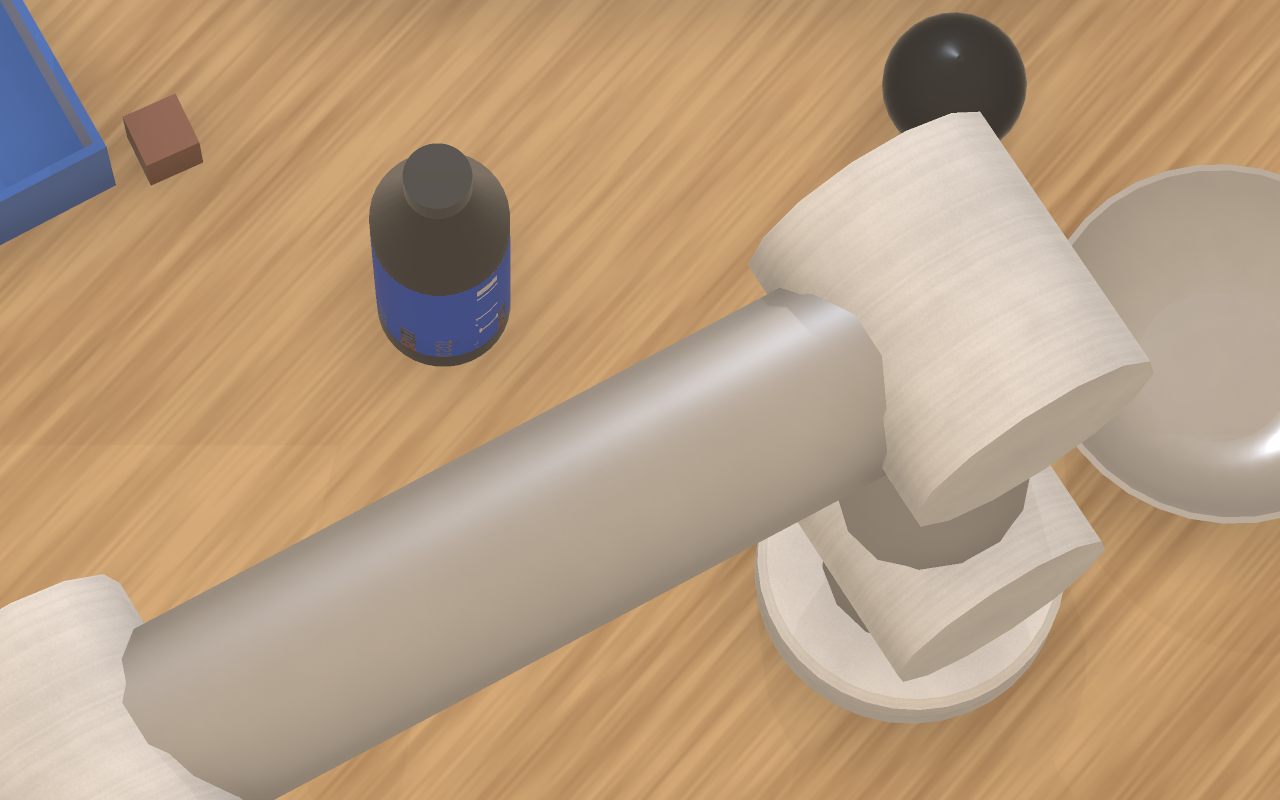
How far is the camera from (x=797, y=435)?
1707 millimetres

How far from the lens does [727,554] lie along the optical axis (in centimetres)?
173.1

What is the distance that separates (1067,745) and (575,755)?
0.731 ft

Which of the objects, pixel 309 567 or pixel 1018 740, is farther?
pixel 1018 740

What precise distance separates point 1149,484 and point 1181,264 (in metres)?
0.115

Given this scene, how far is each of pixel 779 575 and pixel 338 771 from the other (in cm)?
21.7

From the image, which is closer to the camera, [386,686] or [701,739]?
[386,686]

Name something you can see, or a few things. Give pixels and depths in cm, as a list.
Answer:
- cube [163, 139]: 216.5 cm

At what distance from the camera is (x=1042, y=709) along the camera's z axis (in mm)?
2123

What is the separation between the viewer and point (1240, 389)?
216.6cm

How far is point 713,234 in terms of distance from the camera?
2187 millimetres

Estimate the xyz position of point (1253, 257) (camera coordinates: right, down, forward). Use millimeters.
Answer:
(286, -66, 2179)

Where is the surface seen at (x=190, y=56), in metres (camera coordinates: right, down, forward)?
(-0.212, -0.162, 2.207)

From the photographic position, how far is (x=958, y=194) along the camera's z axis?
1.710 metres

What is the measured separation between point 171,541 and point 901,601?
0.363 metres

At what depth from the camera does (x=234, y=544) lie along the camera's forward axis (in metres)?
2.137

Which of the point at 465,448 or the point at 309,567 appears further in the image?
the point at 465,448

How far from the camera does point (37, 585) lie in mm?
2129
